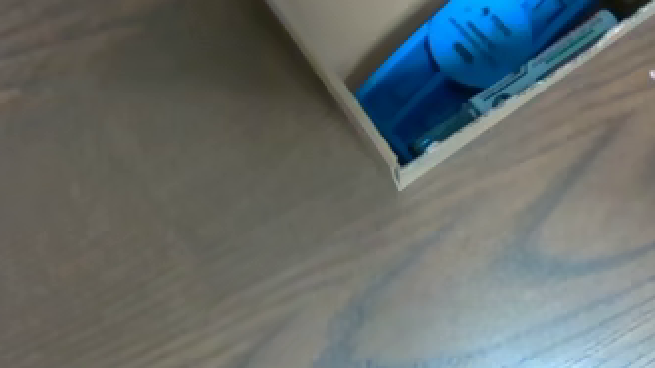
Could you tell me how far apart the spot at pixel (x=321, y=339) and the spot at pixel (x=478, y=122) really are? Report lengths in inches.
6.0
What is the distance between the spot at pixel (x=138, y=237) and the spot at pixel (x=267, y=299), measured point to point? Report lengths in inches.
3.1
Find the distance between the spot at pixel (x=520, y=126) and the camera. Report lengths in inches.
13.9
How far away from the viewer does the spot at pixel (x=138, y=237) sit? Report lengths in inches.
14.8
